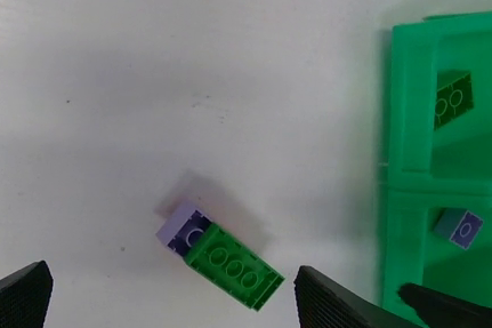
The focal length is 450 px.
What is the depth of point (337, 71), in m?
0.327
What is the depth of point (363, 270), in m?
0.407
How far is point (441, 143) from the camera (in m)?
0.383
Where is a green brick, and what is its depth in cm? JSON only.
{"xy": [451, 98], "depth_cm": 34.7}
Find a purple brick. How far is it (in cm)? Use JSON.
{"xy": [462, 229], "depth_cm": 40.1}
